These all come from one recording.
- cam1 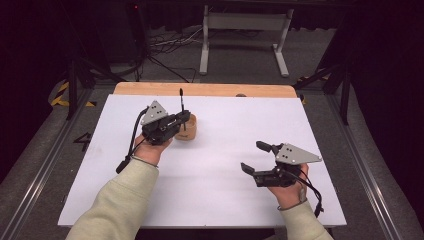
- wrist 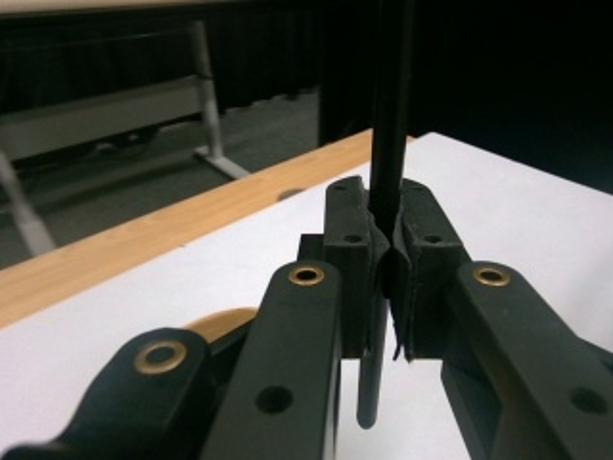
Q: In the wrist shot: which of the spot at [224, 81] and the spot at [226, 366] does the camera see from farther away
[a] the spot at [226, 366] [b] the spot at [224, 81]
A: [b] the spot at [224, 81]
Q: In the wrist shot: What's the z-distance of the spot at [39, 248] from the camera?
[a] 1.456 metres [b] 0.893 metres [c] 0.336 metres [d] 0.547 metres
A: [a] 1.456 metres
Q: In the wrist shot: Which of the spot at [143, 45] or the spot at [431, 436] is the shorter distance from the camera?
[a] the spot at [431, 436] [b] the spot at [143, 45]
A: [a] the spot at [431, 436]
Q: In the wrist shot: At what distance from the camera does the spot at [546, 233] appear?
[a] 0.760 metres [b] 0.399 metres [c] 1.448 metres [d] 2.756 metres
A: [b] 0.399 metres
